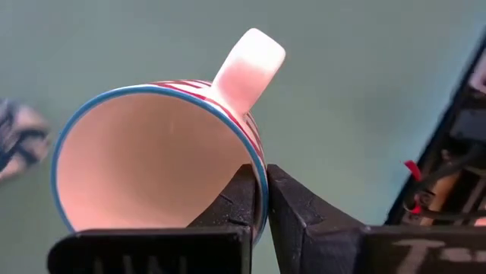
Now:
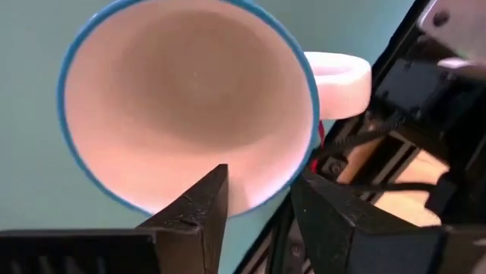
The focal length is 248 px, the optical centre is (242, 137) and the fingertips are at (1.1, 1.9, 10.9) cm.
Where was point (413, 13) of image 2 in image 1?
[466, 78]
